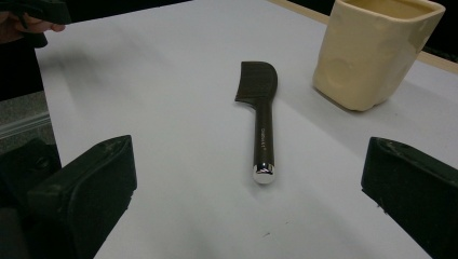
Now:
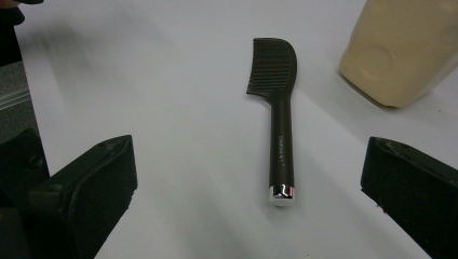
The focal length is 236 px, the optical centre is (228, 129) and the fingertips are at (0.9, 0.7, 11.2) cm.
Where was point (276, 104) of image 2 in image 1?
[259, 107]
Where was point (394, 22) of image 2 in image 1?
[347, 40]
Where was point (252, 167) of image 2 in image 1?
[239, 156]
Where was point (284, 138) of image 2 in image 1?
[266, 130]
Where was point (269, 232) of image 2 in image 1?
[253, 205]
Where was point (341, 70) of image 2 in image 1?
[314, 84]
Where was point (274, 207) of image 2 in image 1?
[258, 186]
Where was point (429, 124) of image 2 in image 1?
[388, 124]
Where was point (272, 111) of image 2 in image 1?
[256, 114]
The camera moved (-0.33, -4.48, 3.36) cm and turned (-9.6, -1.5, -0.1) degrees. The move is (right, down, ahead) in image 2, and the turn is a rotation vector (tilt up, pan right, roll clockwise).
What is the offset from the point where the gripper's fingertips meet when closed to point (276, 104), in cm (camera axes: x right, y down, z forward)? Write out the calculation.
In image 1: (259, 107)
Lens distortion: small
With the camera's turn undone = (259, 107) rotated by (9.6, 1.5, 0.1) degrees = (266, 66)
Shift in y = 66 - 104 = -38 px
Pixels from centre = 66 - 129 = -63 px
Depth = (focal length · move down - pixels from centre · move ahead) / shift = (236 · (-4.48) - (-63) · 3.36) / (-38) = (-1057.28 - (-211.68)) / (-38) = -845.6 / (-38) = 22.3 cm
Right of the camera = (x - centre x) · depth / focal length = (276 - 228) · 22.3 / 236 = 4.5 cm
Down from the camera = (y - centre y) · depth / focal length = (104 - 129) · 22.3 / 236 = -2.4 cm
Offset = (right, down, depth) - fingertips = (4.5, -2.4, 22.3) - (0.9, 0.7, 11.2) = (3.6, -3.1, 11.1) cm
Would the fingertips close on that exact spot? no
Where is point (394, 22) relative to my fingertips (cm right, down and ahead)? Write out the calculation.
In image 1: (347, 40)
Lens distortion: small
With the camera's turn undone = (347, 40) rotated by (9.6, 1.5, 0.1) degrees = (366, -10)
Shift in y = -10 - 22 = -32 px
Pixels from centre = -10 - 129 = -139 px
Depth = (focal length · move down - pixels from centre · move ahead) / shift = (236 · (-4.48) - (-139) · 3.36) / (-32) = (-1057.28 - (-467.04)) / (-32) = -590.24 / (-32) = 18.4 cm
Right of the camera ≈ 13.1 cm
Down from the camera ≈ -8.5 cm
Offset = (right, down, depth) - fingertips = (13.1, -8.5, 18.4) - (0.9, 0.7, 11.2) = (12.2, -9.2, 7.2) cm
Would the fingertips close on that exact spot? no
